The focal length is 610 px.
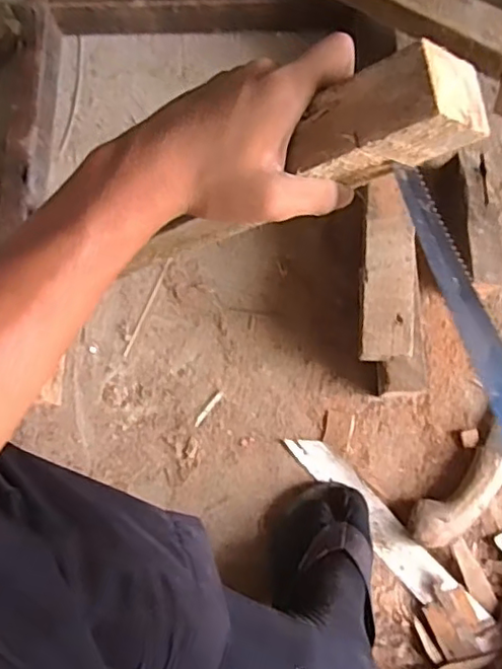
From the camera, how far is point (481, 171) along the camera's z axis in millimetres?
737

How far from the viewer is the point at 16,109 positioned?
2.544 feet

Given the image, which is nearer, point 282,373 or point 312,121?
point 312,121

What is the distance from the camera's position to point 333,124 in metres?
0.304

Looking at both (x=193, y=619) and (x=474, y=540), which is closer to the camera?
(x=193, y=619)

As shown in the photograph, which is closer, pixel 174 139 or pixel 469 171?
pixel 174 139

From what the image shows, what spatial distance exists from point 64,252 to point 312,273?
1.644 ft

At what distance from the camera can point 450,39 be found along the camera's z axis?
0.681 metres

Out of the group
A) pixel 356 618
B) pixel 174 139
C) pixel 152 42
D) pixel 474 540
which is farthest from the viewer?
pixel 152 42

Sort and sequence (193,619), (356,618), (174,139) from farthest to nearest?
1. (356,618)
2. (193,619)
3. (174,139)

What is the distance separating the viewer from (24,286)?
30.1 centimetres

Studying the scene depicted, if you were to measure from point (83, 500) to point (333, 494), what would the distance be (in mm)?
298

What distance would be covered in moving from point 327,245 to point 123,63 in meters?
0.406

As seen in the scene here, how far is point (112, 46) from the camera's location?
87.5 cm

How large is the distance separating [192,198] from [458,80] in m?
0.144

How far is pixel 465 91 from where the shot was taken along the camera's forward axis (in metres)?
0.292

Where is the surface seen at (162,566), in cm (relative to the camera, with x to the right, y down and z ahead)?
(-6.9, 18.2, 49.6)

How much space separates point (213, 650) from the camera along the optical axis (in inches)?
20.03

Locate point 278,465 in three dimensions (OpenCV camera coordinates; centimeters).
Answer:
(3.2, 15.2, 72.1)

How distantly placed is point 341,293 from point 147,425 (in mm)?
284

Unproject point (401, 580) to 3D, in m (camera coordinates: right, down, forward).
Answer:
(0.167, 0.271, 0.689)

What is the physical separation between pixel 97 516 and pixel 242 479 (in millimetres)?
257

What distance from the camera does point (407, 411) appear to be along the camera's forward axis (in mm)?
730
